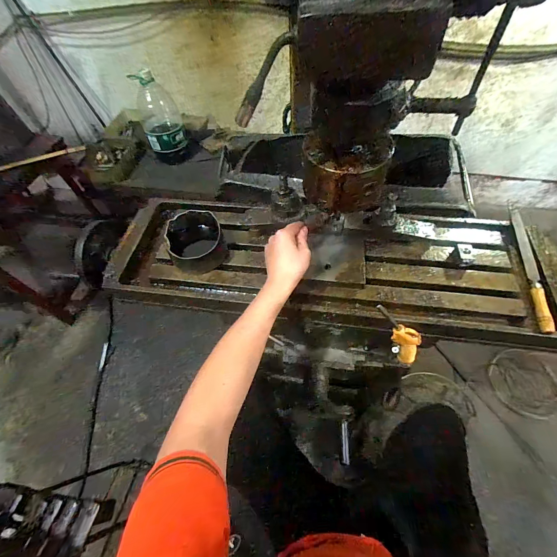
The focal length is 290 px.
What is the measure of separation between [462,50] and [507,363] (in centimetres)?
132.6

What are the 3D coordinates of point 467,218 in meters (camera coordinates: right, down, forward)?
(0.372, -0.118, 0.576)

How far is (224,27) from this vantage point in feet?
4.509

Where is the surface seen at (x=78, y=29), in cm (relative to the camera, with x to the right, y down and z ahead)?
(-98.5, -122.7, 143.7)

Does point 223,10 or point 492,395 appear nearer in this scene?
point 492,395

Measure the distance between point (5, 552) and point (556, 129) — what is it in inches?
90.73

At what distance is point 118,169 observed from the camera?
1.483m

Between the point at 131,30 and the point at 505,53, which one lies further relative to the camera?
the point at 131,30

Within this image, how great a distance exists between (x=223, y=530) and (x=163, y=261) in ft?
1.469

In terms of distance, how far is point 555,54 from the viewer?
1149 millimetres

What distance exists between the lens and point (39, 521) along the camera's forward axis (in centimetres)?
49.8

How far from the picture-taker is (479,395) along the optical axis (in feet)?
3.934

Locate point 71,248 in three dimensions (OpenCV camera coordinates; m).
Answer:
(-0.427, -0.063, 0.603)

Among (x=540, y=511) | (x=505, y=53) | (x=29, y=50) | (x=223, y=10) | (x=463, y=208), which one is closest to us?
(x=463, y=208)

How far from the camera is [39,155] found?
127.7cm

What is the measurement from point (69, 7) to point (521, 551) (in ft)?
9.570

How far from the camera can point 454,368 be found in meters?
1.248

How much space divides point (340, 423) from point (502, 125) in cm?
163.1

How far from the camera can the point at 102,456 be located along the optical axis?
1167 millimetres

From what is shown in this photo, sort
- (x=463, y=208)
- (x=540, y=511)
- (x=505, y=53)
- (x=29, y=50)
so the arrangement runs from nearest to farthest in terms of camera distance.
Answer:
(x=463, y=208)
(x=540, y=511)
(x=505, y=53)
(x=29, y=50)

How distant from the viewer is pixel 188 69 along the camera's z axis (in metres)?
1.519

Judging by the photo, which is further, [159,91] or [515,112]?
[515,112]

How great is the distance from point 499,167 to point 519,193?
0.251m
